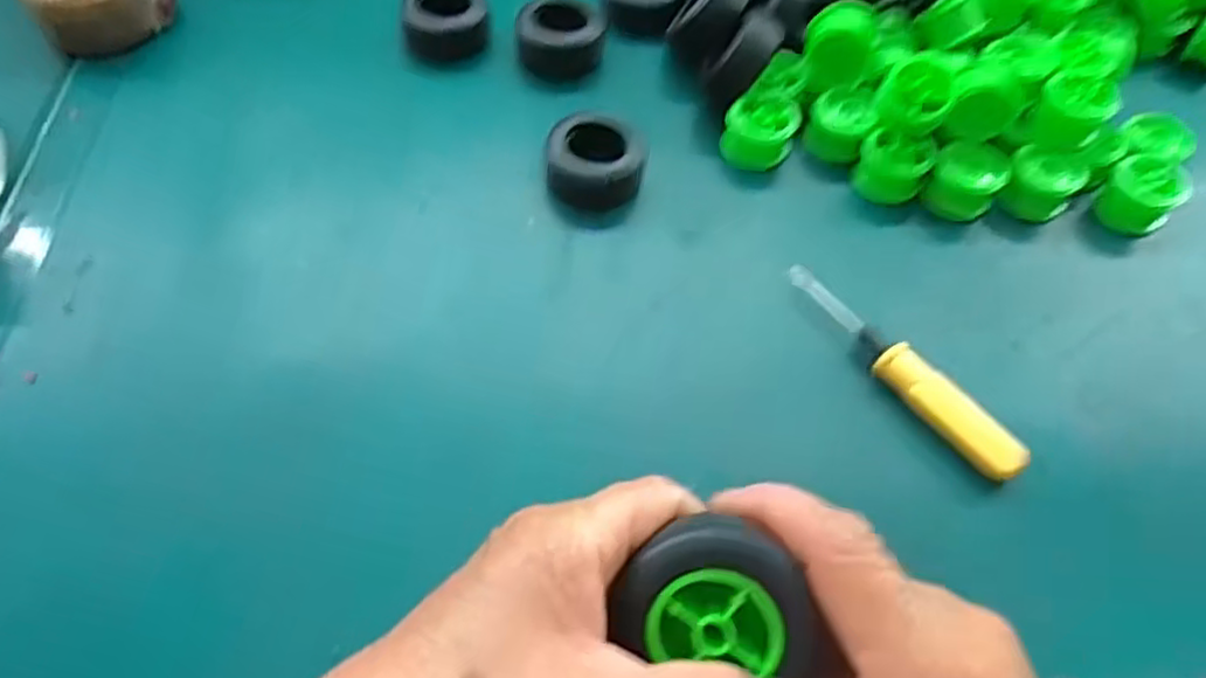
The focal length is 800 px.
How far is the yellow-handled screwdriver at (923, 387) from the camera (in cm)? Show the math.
Edges: (791, 266), (1019, 474)
True size parallel to the image plane: about 13.1 cm
Size in pixels = sqrt((1019 - 791)^2 + (474 - 266)^2) = 309 px
Depth = focal length * true size / size in pixels = 800 * 13.1 / 309 = 33.9 cm
